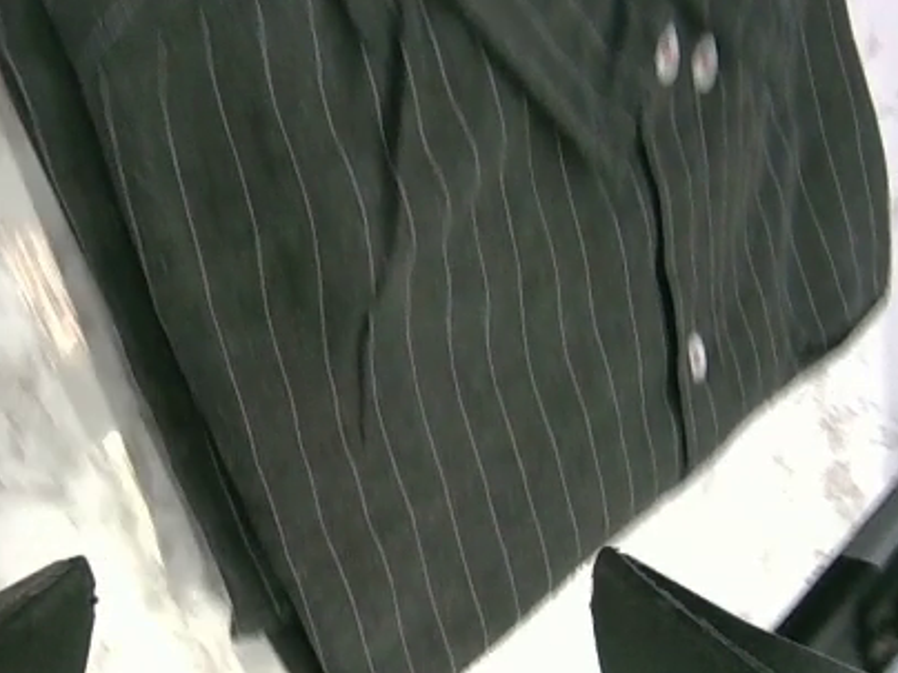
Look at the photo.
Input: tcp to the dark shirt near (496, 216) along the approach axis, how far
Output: about 9.0cm
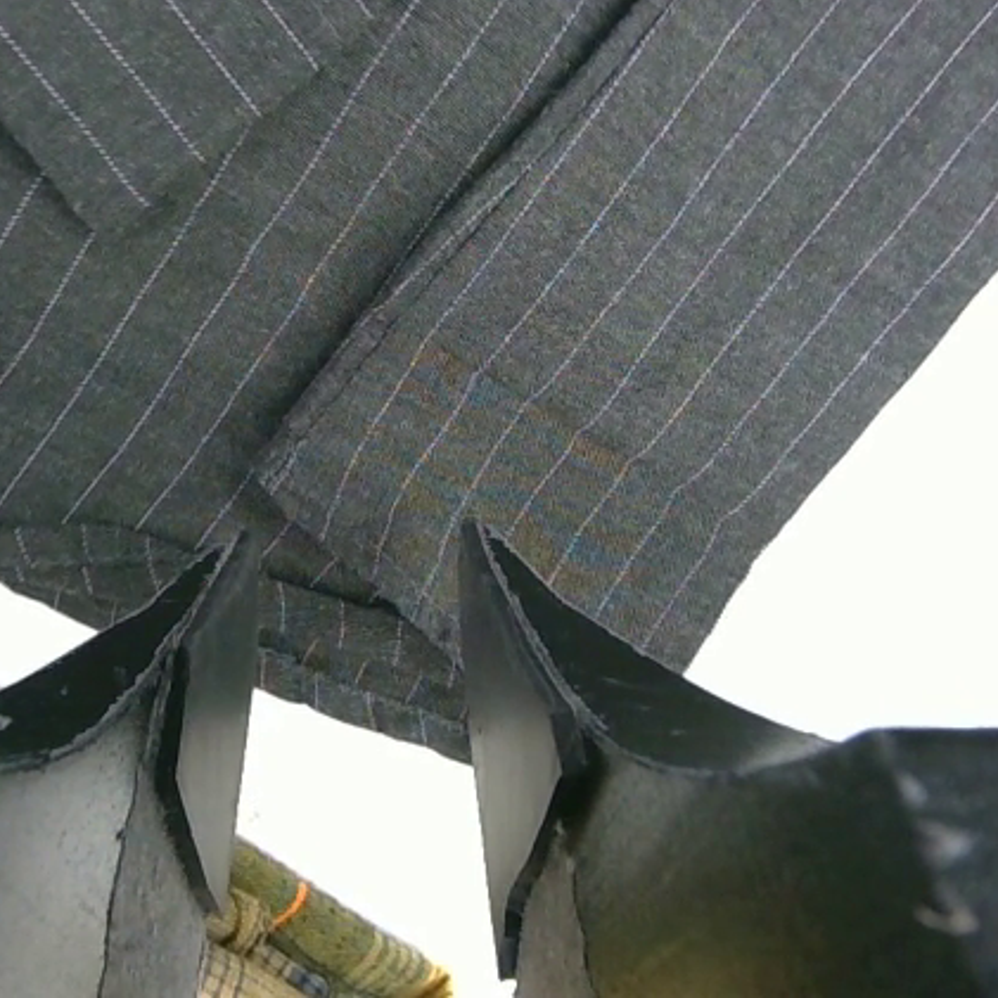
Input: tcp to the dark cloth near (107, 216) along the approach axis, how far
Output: about 3.3cm
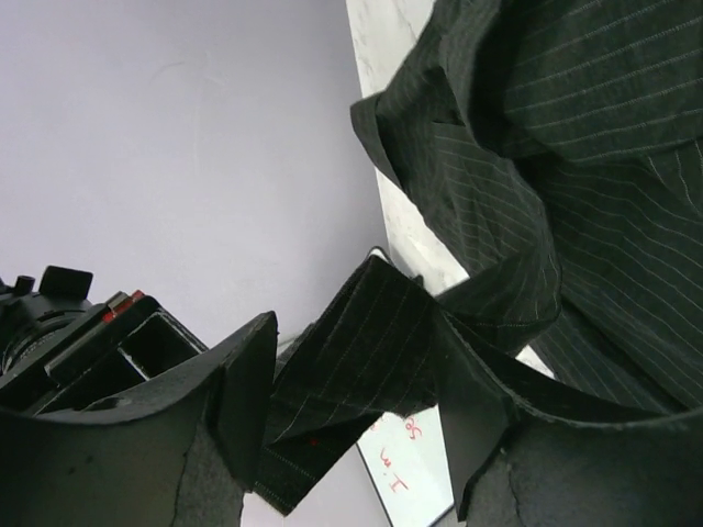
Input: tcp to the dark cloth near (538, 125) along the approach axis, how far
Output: about 13.2cm
